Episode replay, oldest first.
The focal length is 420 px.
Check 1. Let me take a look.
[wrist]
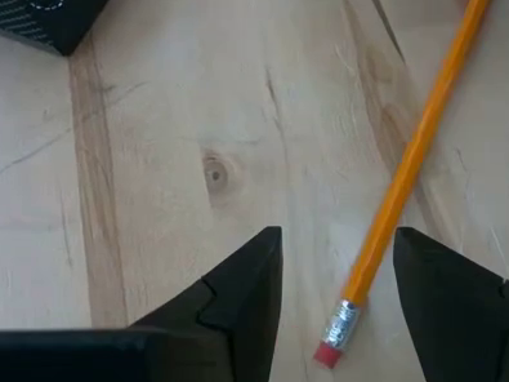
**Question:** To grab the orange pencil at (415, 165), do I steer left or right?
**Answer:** Right

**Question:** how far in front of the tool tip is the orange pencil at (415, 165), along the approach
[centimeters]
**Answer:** 4.7 cm

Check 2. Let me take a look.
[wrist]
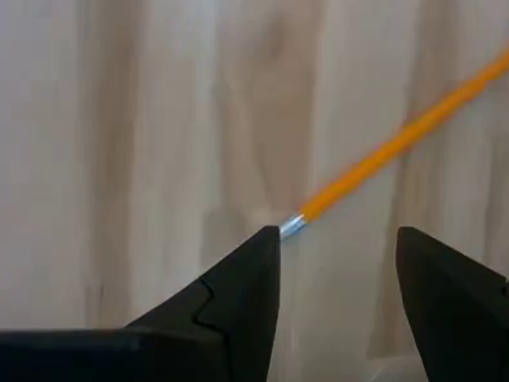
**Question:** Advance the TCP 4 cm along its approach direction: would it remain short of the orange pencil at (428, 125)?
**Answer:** Yes

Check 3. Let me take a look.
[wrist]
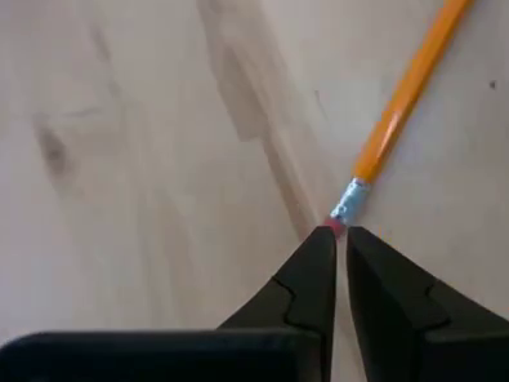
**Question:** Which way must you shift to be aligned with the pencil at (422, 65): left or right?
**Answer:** Right

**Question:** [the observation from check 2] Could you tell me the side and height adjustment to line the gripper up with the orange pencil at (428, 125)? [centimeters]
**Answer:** Right 4.7 cm, up 1.0 cm

